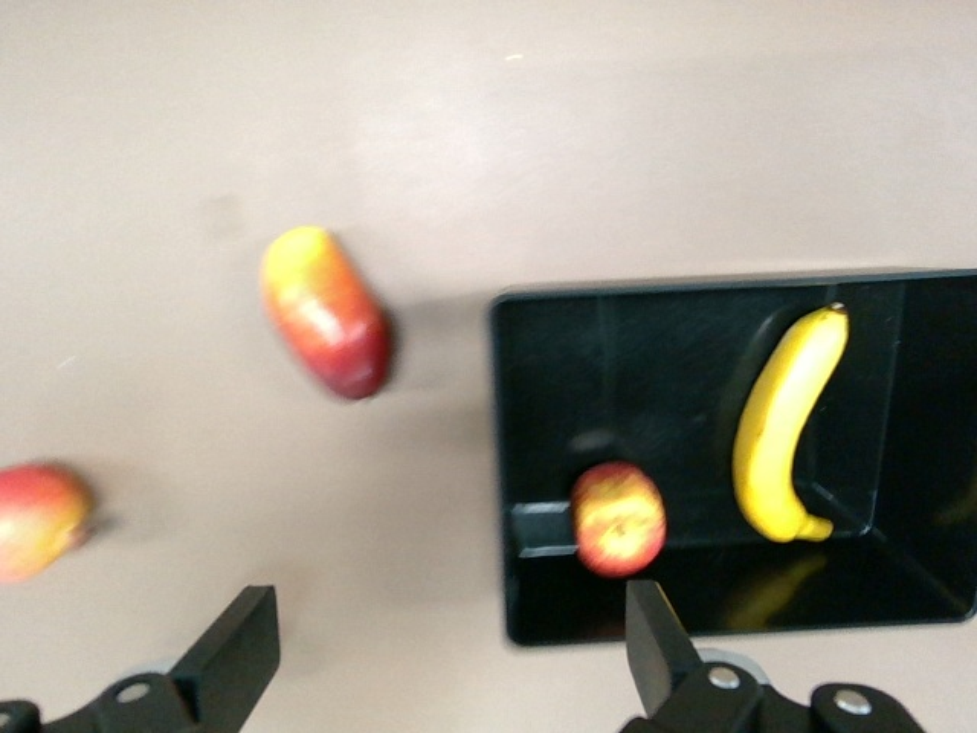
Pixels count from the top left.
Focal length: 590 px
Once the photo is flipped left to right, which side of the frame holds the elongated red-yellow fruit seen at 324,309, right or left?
right

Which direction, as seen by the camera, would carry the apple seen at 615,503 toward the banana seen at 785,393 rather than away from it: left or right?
right

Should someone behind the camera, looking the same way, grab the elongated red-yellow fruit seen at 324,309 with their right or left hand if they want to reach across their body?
right

